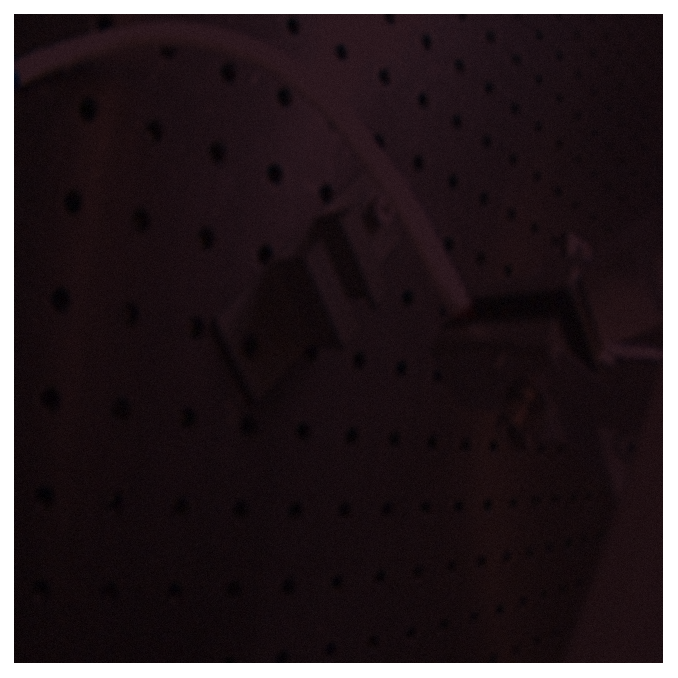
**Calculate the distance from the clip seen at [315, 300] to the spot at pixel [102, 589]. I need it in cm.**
around 11.2 cm

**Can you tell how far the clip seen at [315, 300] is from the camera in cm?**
around 18.9 cm

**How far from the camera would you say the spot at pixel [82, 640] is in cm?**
around 16.3 cm

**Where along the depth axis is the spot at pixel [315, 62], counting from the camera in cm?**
around 21.3 cm

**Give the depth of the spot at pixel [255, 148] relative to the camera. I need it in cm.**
around 19.8 cm

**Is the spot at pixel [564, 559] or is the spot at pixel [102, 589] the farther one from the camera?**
the spot at pixel [564, 559]

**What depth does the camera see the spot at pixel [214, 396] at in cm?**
around 19.2 cm

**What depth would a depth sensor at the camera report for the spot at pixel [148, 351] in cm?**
around 17.7 cm

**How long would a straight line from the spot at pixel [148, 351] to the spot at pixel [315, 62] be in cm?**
around 11.3 cm

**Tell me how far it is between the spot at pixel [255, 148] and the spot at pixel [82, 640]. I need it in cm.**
around 15.2 cm

